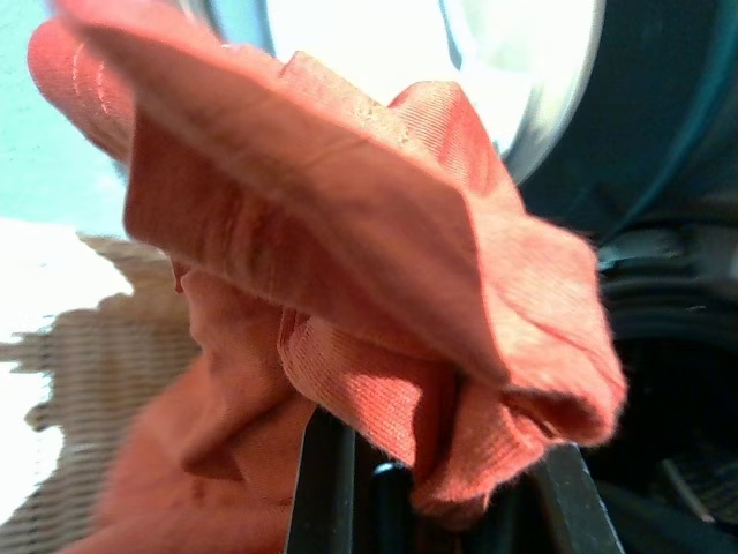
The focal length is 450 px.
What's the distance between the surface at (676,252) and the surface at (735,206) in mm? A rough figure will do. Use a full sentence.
The distance of the surface at (676,252) from the surface at (735,206) is about 38 mm.
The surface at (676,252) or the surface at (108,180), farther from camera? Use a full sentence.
Of the surface at (676,252) and the surface at (108,180), the one farther from the camera is the surface at (108,180).
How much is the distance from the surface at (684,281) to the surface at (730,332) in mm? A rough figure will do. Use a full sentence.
The distance from the surface at (684,281) to the surface at (730,332) is 36 mm.
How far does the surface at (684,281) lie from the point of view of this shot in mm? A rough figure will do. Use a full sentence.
Along the camera's viewing axis, the surface at (684,281) is 267 mm out.
